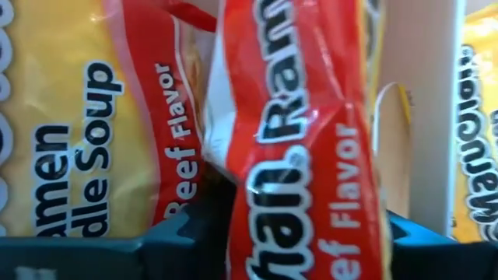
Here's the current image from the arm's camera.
| straight-line distance the red beef-flavour packet near (312, 233) to the red-banded Maruchan packet near (307, 186) | 1 centimetre |
| the surface at (82, 28) or the red-banded Maruchan packet near (307, 186) farther away | the surface at (82, 28) |
| nearest to cam (the surface at (195, 115)|the red beef-flavour packet near (312, 233)) | the red beef-flavour packet near (312, 233) |
| point-to-point distance the surface at (65, 137)–the surface at (82, 28) | 3 centimetres |
| distance from camera to the surface at (91, 16) | 7 centimetres |
